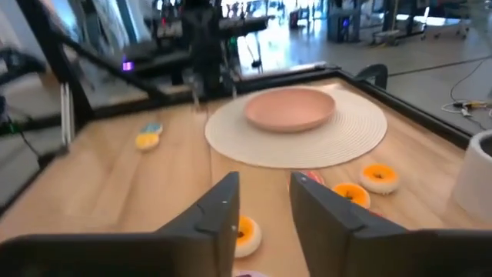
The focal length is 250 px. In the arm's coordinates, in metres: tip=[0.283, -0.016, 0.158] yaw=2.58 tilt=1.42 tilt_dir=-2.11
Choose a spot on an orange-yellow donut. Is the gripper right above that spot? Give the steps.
Orange-yellow donut: pixel (350, 191)
Spot straight below the gripper: below the picture
Gap right in the picture: about 0.105 m
Gap up in the picture: about 0.157 m
Picture right, in the arm's axes = (cos(yaw), sin(yaw)) = (cos(2.58), sin(2.58)) = (-0.846, 0.533)
Picture up, in the arm's axes = (-sin(yaw), cos(yaw)) = (-0.533, -0.846)
Move = gap right * picture right + gap up * picture up = 0.105 * (-0.846, 0.533) + 0.157 * (-0.533, -0.846) = (-0.173, -0.077) m
New position = tip + move = (0.283, -0.016) + (-0.173, -0.077) = (0.110, -0.093) m
Distance to move = sqrt((-0.173)^2 + (-0.077)^2) = 0.189 m
Lined up (within 0.02 m)? 0.189 >= 0.02, so no
